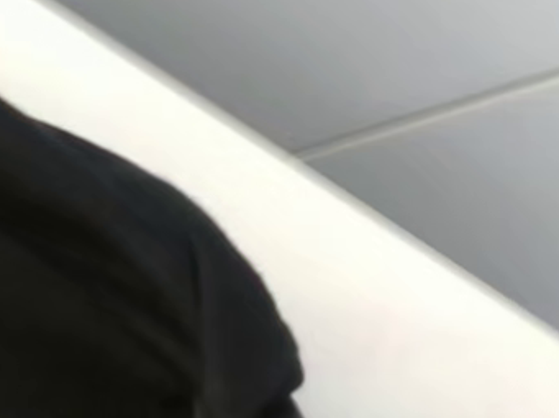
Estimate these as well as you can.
The point at (446, 179) lies at roughly 592 mm from the camera.
Of the point at (387, 66) and the point at (358, 143), the camera is farther from the point at (358, 143).
Between the point at (410, 195) and the point at (248, 45), the one closer to the camera is the point at (248, 45).
Looking through the camera, the point at (158, 166) is about 426 mm away.
In this image, the depth of the point at (397, 331) is roughly 479 mm.
